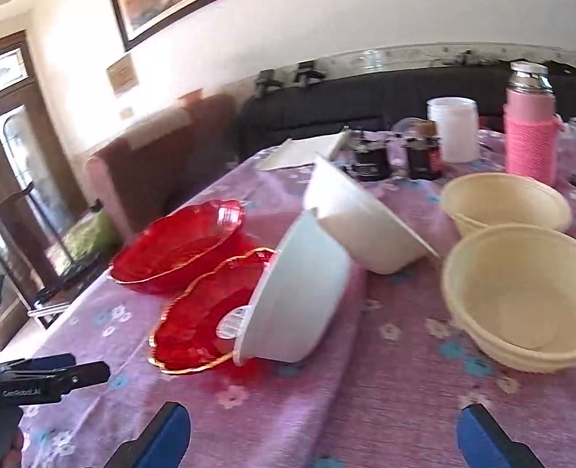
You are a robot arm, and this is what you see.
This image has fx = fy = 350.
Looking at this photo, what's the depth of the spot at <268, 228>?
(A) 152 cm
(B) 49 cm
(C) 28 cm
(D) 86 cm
B
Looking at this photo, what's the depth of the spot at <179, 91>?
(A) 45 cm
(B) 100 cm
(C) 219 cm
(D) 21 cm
C
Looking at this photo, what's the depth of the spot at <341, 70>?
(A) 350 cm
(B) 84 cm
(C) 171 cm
C
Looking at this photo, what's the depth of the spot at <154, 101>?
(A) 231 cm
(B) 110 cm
A
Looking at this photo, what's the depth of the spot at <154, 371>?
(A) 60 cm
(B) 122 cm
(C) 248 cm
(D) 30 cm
D
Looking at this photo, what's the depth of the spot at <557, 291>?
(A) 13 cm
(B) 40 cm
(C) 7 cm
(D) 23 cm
D
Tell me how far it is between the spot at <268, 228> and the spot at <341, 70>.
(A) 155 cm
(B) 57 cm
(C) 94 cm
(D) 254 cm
A
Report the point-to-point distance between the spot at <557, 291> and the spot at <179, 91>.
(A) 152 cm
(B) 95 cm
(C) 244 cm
C
